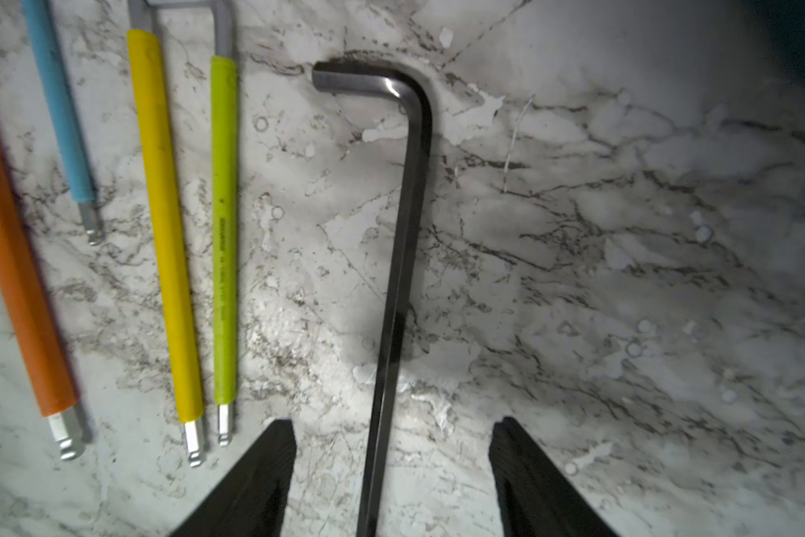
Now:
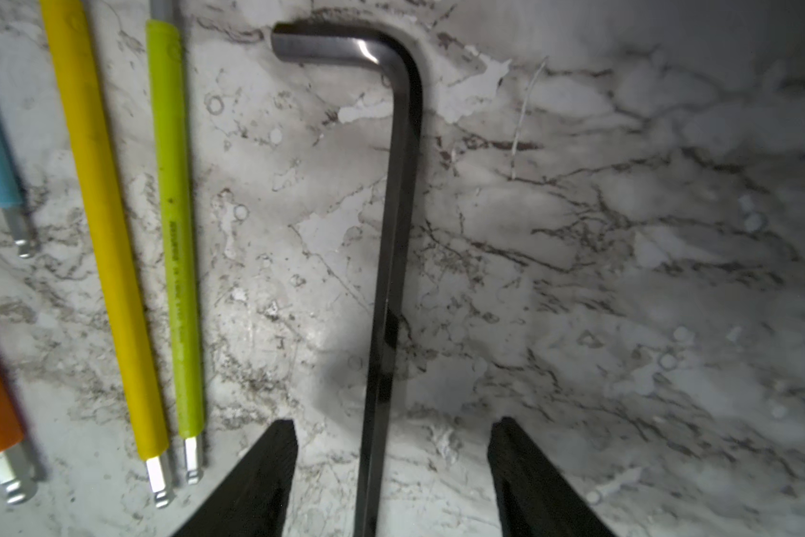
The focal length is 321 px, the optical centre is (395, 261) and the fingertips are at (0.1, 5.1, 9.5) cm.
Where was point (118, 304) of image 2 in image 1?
[171, 287]
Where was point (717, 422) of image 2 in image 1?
[676, 404]
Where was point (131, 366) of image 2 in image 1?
[178, 341]
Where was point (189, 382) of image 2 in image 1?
[226, 355]
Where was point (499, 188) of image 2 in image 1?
[493, 199]
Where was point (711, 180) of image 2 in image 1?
[668, 198]
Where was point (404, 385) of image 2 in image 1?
[409, 364]
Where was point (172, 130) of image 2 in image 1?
[226, 143]
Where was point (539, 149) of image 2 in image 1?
[527, 169]
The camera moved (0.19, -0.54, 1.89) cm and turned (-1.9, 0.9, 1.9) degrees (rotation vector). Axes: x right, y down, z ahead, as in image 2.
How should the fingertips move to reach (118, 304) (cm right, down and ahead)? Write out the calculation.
In image 1: (171, 287)
Lens distortion: small
Corrected for the turn = (171, 287) rotated by (1.9, -0.9, -1.9) degrees = (165, 284)
Shift in x = 165 - 118 = 47 px
Pixels from centre = 165 - 395 = -230 px
Depth = (focal length · move right - pixels from centre · move ahead) / shift = (321 · 0.19 - (-230) · 1.89) / 47 = (60.99 - (-434.7)) / 47 = 495.69 / 47 = 10.5 cm
Right of the camera = (x - centre x) · depth / focal length = (118 - 395) · 10.5 / 321 = -9.1 cm
Down from the camera = (y - centre y) · depth / focal length = (304 - 261) · 10.5 / 321 = 1.4 cm
From the fingertips = (right, down, depth) - fingertips = (-9.1, 1.4, 10.5) - (0.1, 5.1, 9.5) = (-9.2, -3.7, 1.0) cm
Between the fingers? no
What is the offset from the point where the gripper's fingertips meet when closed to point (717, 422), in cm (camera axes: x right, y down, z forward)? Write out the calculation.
In image 1: (676, 404)
Lens distortion: small
Corrected for the turn = (676, 404) rotated by (1.9, -0.9, -1.9) degrees = (668, 381)
Shift in x = 668 - 717 = -49 px
Pixels from centre = 668 - 395 = 273 px
Depth = (focal length · move right - pixels from centre · move ahead) / shift = (321 · 0.19 - 273 · 1.89) / (-49) = (60.99 - 515.97) / (-49) = -454.98 / (-49) = 9.3 cm
Right of the camera ≈ 9.4 cm
Down from the camera ≈ 4.4 cm
From the fingertips = (right, down, depth) - fingertips = (9.4, 4.4, 9.3) - (0.1, 5.1, 9.5) = (9.3, -0.7, -0.2) cm
Between the fingers? no
